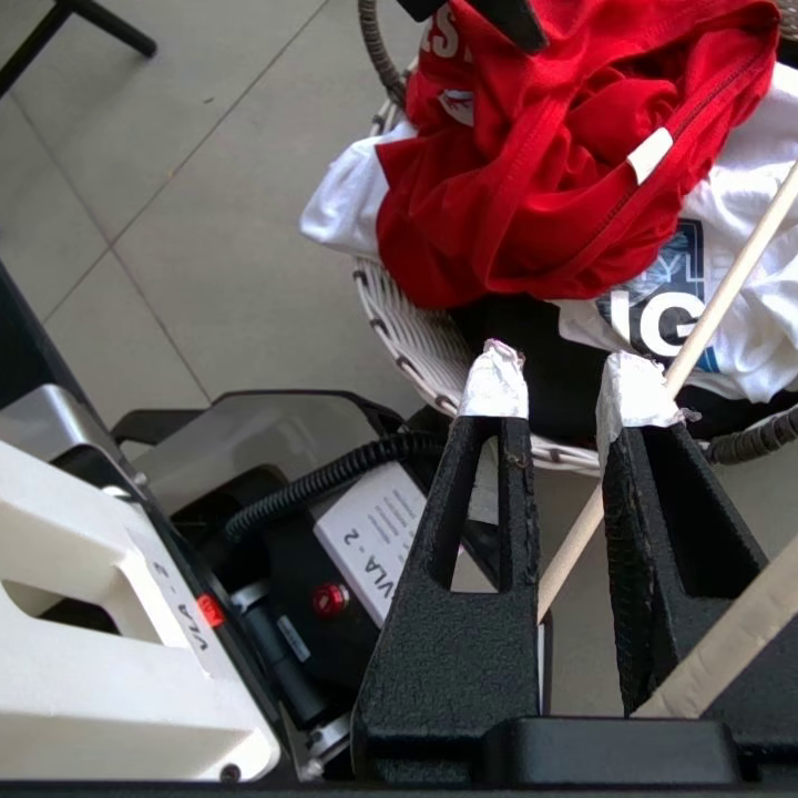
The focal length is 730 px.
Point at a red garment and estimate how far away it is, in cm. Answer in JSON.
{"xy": [521, 214], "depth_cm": 37.5}
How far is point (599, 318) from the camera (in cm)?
43.4
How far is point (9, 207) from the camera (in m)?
1.172
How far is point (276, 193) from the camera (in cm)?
96.7
